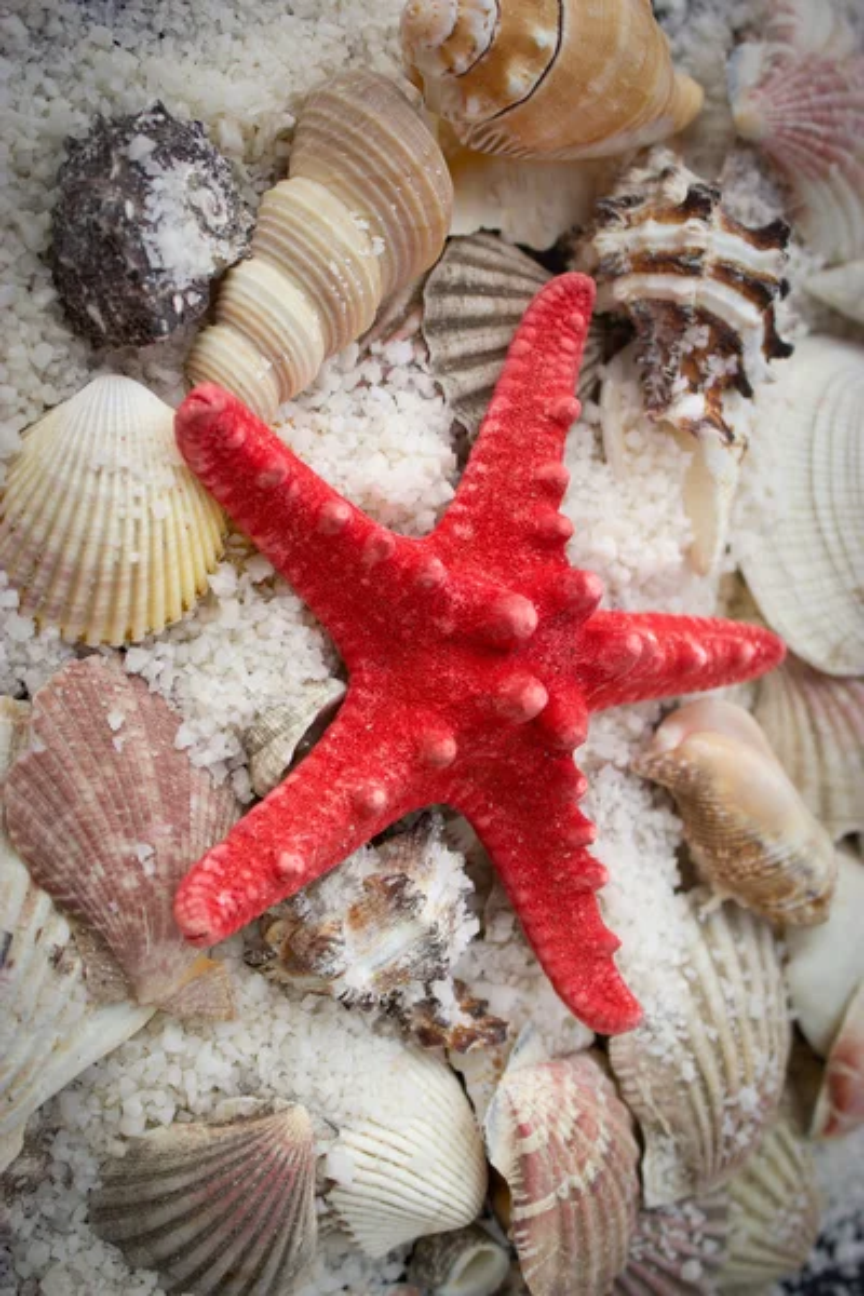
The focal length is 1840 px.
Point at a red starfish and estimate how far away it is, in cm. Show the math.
Location: (454, 664)
Edge pixels: (538, 294), (584, 1020)
Span in the image = sqrt((584 - 538)**2 + (1020 - 294)**2) = 727 px
Actual span ~ 8.6 cm
Depth = focal length * actual span / span in the image = 1840 * 8.6 / 727 = 21.8 cm
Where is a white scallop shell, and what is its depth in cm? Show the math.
Location: (709, 1057)
Edge pixels: (672, 1202), (746, 912)
Span in the image = sqrt((746 - 672)**2 + (1202 - 912)**2) = 299 px
Actual span ~ 4.0 cm
Depth = focal length * actual span / span in the image = 1840 * 4.0 / 299 = 24.6 cm
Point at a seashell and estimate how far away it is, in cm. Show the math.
Location: (327, 240)
Edge pixels: (240, 396), (409, 102)
Span in the image = sqrt((409 - 240)**2 + (396 - 102)**2) = 339 px
Actual span ~ 4.0 cm
Depth = focal length * actual span / span in the image = 1840 * 4.0 / 339 = 21.7 cm
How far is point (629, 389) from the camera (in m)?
0.246
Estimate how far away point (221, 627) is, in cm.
21.9
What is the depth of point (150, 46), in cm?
21.5
